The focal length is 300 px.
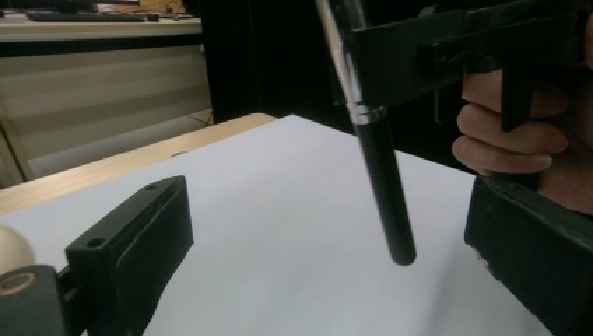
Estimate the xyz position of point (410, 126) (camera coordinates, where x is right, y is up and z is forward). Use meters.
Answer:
(0.370, 0.135, 0.986)

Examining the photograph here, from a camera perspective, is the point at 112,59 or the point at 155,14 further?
the point at 155,14

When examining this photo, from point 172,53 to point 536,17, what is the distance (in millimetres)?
1732

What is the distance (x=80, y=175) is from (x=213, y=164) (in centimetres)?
18.7

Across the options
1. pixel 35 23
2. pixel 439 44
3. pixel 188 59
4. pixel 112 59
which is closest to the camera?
pixel 439 44

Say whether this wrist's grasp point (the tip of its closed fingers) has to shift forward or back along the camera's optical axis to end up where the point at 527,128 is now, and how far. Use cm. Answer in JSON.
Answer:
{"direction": "forward", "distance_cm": 3.2}

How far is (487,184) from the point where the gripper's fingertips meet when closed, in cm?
5.3

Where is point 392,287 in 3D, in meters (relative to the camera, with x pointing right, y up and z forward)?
(0.086, -0.107, 0.271)

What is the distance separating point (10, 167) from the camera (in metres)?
1.167

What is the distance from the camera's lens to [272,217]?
0.346 metres

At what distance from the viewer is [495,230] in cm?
8.1

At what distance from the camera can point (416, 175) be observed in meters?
0.447

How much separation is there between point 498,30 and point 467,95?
0.206 feet

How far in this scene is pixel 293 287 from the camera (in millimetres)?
264

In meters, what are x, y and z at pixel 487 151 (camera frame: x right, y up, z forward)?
(0.101, 0.009, 0.160)

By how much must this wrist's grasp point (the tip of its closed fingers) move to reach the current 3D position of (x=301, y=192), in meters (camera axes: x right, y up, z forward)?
(-0.004, -0.024, 0.281)

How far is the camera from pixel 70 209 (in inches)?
13.12

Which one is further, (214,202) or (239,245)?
(214,202)

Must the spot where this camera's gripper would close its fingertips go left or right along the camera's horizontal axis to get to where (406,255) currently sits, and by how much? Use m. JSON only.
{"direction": "right", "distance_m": 0.037}

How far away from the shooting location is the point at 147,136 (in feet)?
5.678

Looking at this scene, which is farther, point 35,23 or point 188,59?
point 188,59

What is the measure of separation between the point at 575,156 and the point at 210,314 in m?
0.260

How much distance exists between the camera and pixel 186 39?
1195 mm

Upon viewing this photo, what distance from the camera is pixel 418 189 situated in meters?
0.415

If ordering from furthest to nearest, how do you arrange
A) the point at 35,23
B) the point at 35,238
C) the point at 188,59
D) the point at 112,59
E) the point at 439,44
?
the point at 188,59 → the point at 112,59 → the point at 35,23 → the point at 35,238 → the point at 439,44

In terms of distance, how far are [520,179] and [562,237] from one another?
11.9cm

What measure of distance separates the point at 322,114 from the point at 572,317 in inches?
48.16
